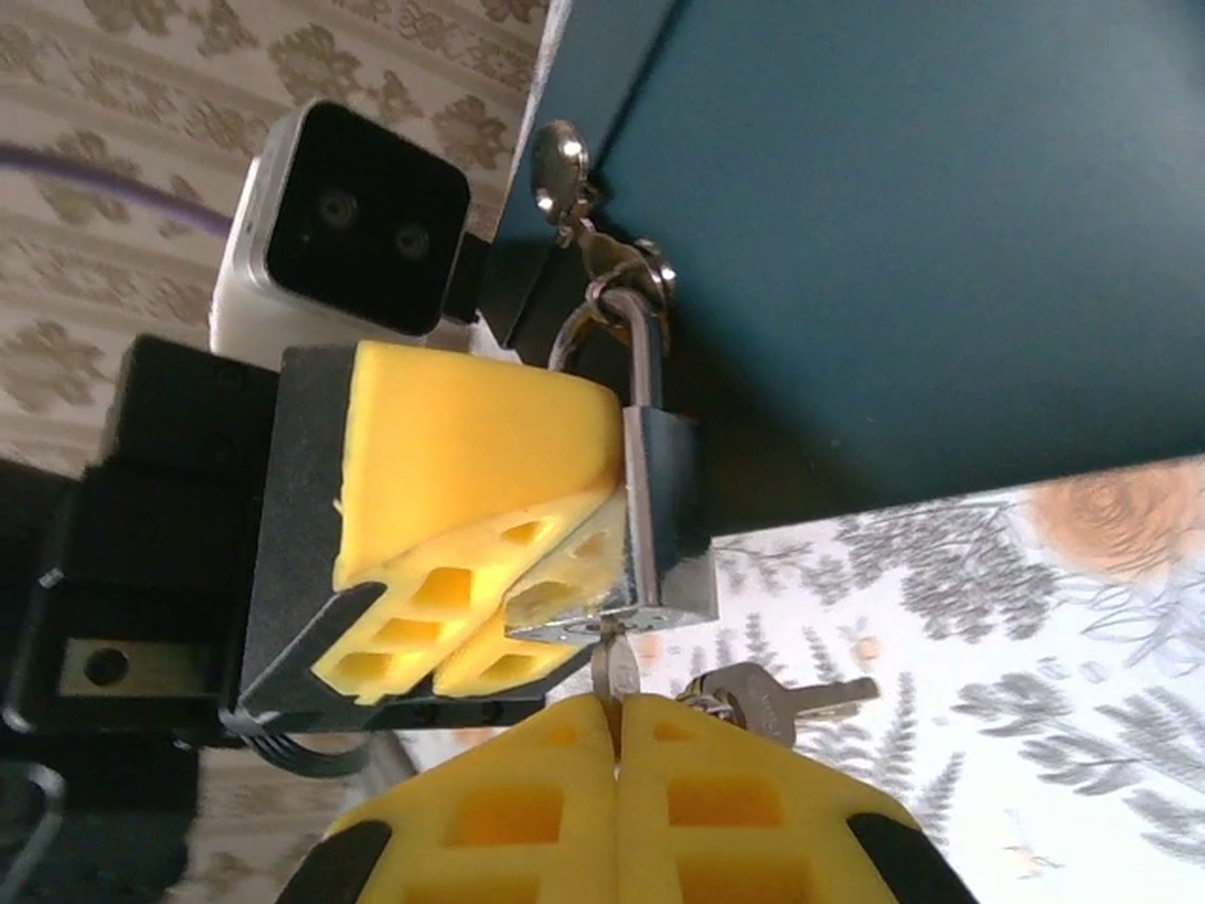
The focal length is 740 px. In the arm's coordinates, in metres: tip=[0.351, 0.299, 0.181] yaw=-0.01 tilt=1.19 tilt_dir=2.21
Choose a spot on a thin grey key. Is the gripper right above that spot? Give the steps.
Thin grey key: pixel (607, 663)
Going straight down, the gripper lands at: (1180, 731)
Offset right in the picture ~ 0.004 m
Offset up in the picture ~ 0.008 m
Picture right, in the arm's axes = (cos(yaw), sin(yaw)) = (cos(-0.01), sin(-0.01)) = (1.000, -0.010)
Picture up, in the arm's axes = (-sin(yaw), cos(yaw)) = (0.010, 1.000)
Move = offset right * picture right + offset up * picture up = 0.004 * (1.000, -0.010) + 0.008 * (0.010, 1.000) = (0.004, 0.008) m
New position = tip + move = (0.351, 0.299) + (0.004, 0.008) = (0.355, 0.307) m
Length of the move = sqrt(0.004**2 + 0.008**2) = 0.009 m
Lined up (within 0.02 m)? 0.009 < 0.02, so yes
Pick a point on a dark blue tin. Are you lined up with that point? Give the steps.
Dark blue tin: pixel (904, 245)
Going straight down, the gripper lands at: (1180, 731)
Offset right in the picture ~ 0.052 m (measured in the arm's xy plane; from this camera angle, the point appears left of the landing spot)
Offset up in the picture ~ 0.041 m
Picture right, in the arm's axes = (cos(yaw), sin(yaw)) = (cos(-0.01), sin(-0.01)) = (1.000, -0.010)
Picture up, in the arm's axes = (-sin(yaw), cos(yaw)) = (0.010, 1.000)
Move = offset right * picture right + offset up * picture up = 0.052 * (1.000, -0.010) + 0.041 * (0.010, 1.000) = (0.052, 0.040) m
New position = tip + move = (0.351, 0.299) + (0.052, 0.040) = (0.403, 0.339) m
Length of the move = sqrt(0.052**2 + 0.040**2) = 0.066 m
Lined up (within 0.02 m)? 0.066 >= 0.02, so no
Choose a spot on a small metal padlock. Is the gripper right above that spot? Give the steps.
Small metal padlock: pixel (663, 509)
Going straight down, the gripper lands at: (1180, 731)
Offset right in the picture ~ 0.015 m (measured in the arm's xy plane; from this camera angle, the point appears left of the landing spot)
Offset up in the picture ~ 0.025 m
Picture right, in the arm's axes = (cos(yaw), sin(yaw)) = (cos(-0.01), sin(-0.01)) = (1.000, -0.010)
Picture up, in the arm's axes = (-sin(yaw), cos(yaw)) = (0.010, 1.000)
Move = offset right * picture right + offset up * picture up = 0.015 * (1.000, -0.010) + 0.025 * (0.010, 1.000) = (0.015, 0.025) m
New position = tip + move = (0.351, 0.299) + (0.015, 0.025) = (0.366, 0.324) m
Length of the move = sqrt(0.015**2 + 0.025**2) = 0.029 m
Lined up (within 0.02 m)? 0.029 >= 0.02, so no
